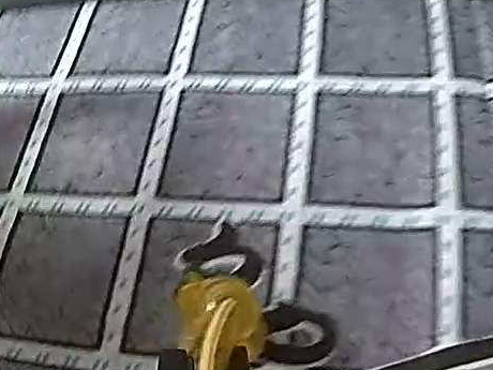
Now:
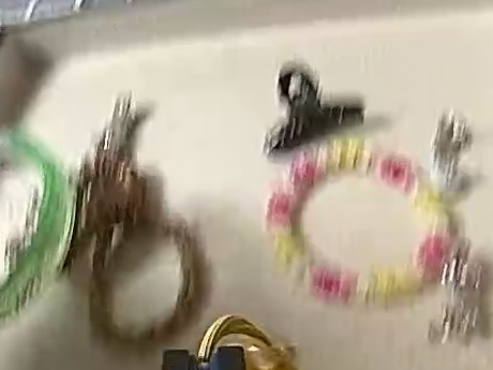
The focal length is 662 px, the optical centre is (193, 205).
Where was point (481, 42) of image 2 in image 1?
out of view
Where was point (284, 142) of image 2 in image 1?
out of view
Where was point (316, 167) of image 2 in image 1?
out of view
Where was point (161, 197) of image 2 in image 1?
out of view
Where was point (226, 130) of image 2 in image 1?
out of view
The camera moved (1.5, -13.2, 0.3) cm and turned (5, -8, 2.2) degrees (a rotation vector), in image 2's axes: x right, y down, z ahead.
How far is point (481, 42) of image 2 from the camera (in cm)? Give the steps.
Match in image 1: out of view, so can't triangulate
Estimated depth ≈ 28.1 cm
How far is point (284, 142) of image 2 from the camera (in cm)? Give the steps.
Match in image 1: out of view, so can't triangulate
Estimated depth ≈ 27.3 cm
